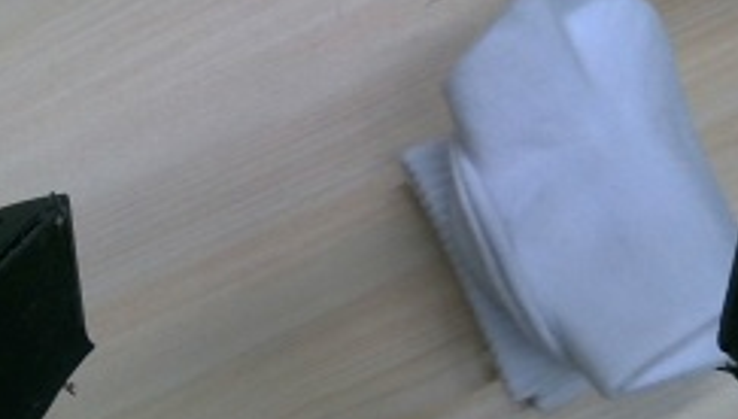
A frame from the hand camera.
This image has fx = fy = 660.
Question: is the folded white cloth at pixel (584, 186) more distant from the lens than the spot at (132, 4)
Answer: No.

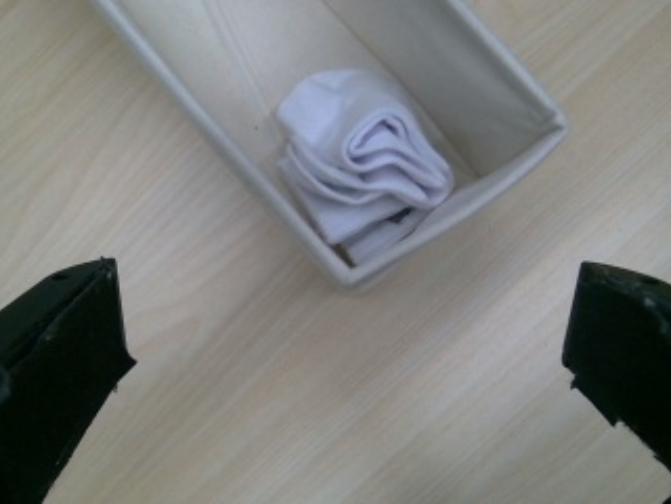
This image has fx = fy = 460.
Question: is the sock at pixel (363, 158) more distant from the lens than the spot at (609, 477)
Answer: No.

